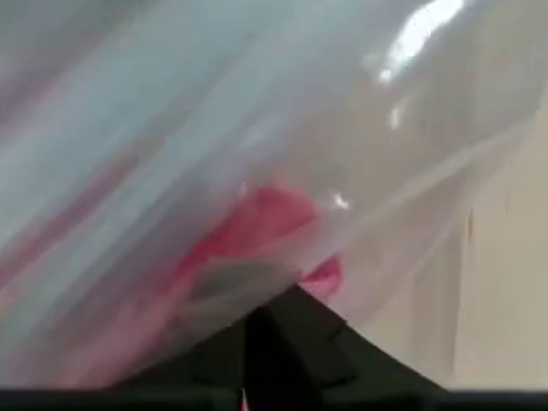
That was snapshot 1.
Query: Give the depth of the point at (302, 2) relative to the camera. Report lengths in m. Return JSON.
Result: {"result_m": 0.16}
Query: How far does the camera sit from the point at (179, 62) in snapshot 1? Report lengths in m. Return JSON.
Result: {"result_m": 0.15}
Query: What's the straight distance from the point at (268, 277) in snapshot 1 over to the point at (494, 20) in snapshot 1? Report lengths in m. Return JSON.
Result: {"result_m": 0.13}
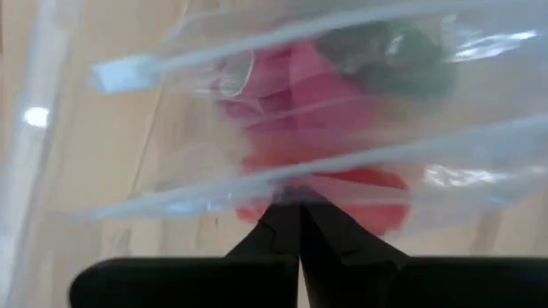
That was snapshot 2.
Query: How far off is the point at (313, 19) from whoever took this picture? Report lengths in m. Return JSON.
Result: {"result_m": 0.19}
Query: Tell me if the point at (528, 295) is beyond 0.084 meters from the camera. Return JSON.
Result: {"result": false}
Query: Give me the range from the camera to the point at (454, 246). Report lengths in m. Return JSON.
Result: {"result_m": 0.20}
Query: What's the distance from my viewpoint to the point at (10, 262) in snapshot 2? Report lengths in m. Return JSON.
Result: {"result_m": 0.24}
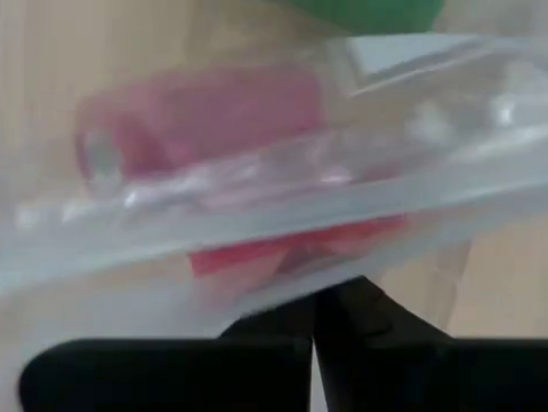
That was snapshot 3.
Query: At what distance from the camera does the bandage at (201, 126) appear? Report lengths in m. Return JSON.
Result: {"result_m": 0.20}
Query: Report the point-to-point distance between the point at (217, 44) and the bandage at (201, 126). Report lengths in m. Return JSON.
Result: {"result_m": 0.04}
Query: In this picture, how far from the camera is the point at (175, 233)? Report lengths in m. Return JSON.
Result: {"result_m": 0.20}
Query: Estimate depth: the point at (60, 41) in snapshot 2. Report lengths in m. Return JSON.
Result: {"result_m": 0.21}
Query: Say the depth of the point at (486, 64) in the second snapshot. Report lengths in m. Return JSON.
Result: {"result_m": 0.19}
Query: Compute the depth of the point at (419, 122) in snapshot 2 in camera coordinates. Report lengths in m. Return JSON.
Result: {"result_m": 0.19}
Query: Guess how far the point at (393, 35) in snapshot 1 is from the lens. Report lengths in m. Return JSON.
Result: {"result_m": 0.17}
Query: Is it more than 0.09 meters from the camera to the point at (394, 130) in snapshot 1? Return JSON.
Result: {"result": true}
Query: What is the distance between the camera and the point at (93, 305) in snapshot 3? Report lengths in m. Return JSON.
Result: {"result_m": 0.21}
